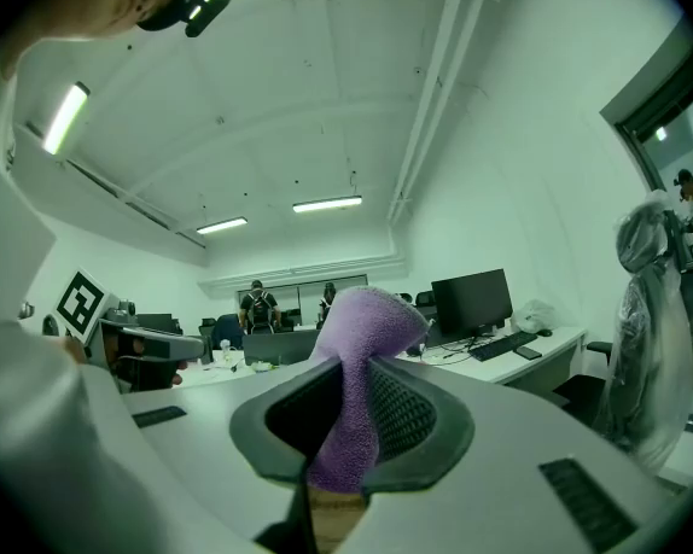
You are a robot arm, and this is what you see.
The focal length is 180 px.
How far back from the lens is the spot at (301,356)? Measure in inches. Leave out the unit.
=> 48.5
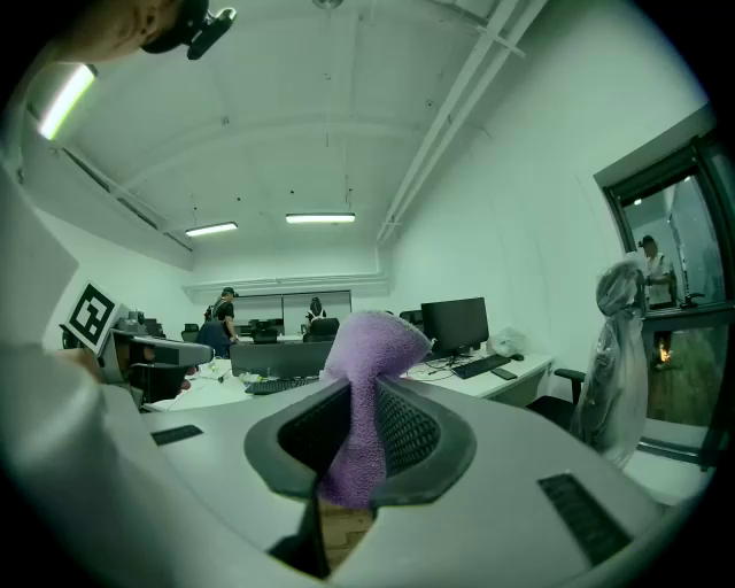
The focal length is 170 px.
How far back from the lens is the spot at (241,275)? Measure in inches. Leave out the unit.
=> 145.5
